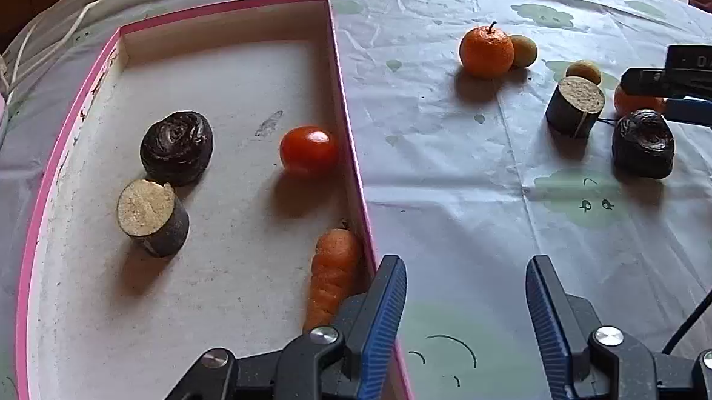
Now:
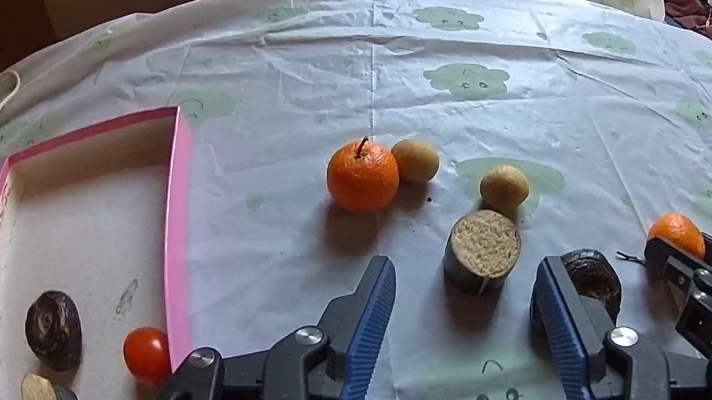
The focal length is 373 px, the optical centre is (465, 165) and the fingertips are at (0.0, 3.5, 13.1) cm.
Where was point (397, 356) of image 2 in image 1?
[521, 167]
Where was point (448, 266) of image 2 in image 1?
[550, 116]
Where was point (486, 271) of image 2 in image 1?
[585, 109]
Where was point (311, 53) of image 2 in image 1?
out of view
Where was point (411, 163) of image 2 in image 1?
[520, 49]
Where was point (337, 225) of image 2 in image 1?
[464, 85]
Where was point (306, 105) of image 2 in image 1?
[424, 13]
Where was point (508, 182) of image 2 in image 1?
[589, 68]
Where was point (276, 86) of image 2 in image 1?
[395, 0]
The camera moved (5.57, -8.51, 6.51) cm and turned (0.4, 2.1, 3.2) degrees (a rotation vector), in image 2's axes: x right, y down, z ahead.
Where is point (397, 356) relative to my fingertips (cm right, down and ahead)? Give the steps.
Match in image 1: (521, 167)
Lens distortion: too large to triangulate
Depth by eye ≈ 15.1 cm
Right of the camera ≈ -3.1 cm
Down from the camera ≈ 8.6 cm
Offset = (right, down, depth) − fingertips = (-3.1, 8.6, 15.1) − (0.0, 3.5, 13.1) = (-3.1, 5.1, 2.0) cm
If I closed now, would that point be between the fingertips? no
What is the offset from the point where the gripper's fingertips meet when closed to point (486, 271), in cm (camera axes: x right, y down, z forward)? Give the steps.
Match in image 1: (585, 109)
Lens distortion: small
Without the rotation = (585, 109) rotated by (-0.4, -2.1, -3.2) degrees = (567, 106)
Disparity in y = 106 − 271 = -165 px
Pixels from centre = 106 − 165 = -59 px
Depth = (focal length × move down − pixels from centre × move ahead) ÷ disparity = (373 × (-8.51) − (-59) × 6.51) ÷ (-165) = (-3174.23 − (-384.09)) ÷ (-165) = -2790.14 ÷ (-165) = 16.9 cm
Right of the camera = (x − centre x) × depth ÷ focal length = (486 − 465) × 16.9 ÷ 373 = 1.0 cm
Down from the camera = (y − centre y) × depth ÷ focal length = (271 − 165) × 16.9 ÷ 373 = 4.8 cm
Offset = (right, down, depth) − fingertips = (1.0, 4.8, 16.9) − (0.0, 3.5, 13.1) = (1.0, 1.3, 3.8) cm
If I closed now, would that point be between the fingertips? no
